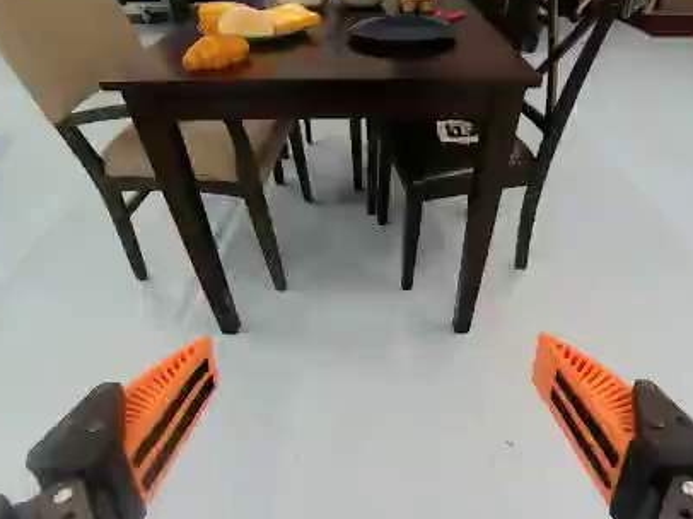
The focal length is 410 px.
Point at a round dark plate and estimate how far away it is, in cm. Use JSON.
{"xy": [410, 34], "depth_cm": 88.8}
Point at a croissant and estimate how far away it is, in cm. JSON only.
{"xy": [215, 52], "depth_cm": 73.0}
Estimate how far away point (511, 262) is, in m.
1.38
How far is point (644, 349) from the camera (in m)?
1.11
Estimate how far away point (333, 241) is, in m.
1.48
